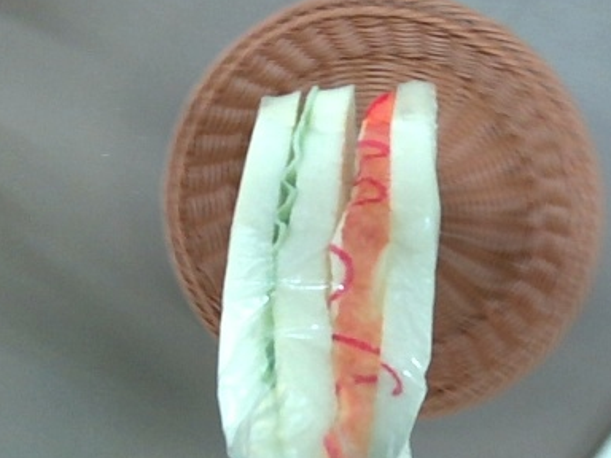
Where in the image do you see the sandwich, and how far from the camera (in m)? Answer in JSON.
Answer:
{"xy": [331, 317], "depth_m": 0.139}

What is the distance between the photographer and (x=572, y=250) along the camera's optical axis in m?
0.385

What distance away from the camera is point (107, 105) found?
1.622ft

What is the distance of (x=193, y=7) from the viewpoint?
461 mm

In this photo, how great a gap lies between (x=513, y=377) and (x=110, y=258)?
0.331 meters

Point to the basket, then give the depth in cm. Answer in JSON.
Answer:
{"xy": [511, 175], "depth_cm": 42.1}

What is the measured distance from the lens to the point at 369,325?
13.7 centimetres

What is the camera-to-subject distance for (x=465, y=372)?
42.9 cm

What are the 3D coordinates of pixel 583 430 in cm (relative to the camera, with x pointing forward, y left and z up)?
(46.0, -21.8, -15.9)

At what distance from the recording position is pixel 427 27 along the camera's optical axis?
1.238 ft

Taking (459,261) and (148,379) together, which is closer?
(459,261)

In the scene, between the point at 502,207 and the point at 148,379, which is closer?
the point at 502,207

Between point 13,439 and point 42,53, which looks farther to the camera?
point 13,439

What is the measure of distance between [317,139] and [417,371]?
0.069m

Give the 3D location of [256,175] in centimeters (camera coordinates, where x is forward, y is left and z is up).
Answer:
(16.7, 1.2, 1.4)

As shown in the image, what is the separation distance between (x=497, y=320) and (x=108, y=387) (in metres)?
0.339

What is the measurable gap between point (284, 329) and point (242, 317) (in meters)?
0.012

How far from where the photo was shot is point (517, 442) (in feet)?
1.560

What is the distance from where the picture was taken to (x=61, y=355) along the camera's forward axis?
0.558 m
